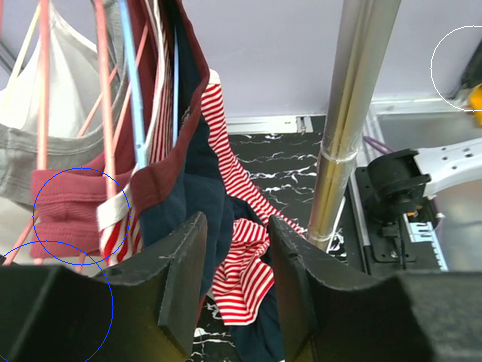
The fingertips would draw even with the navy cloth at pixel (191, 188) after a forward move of 0.13 metres.
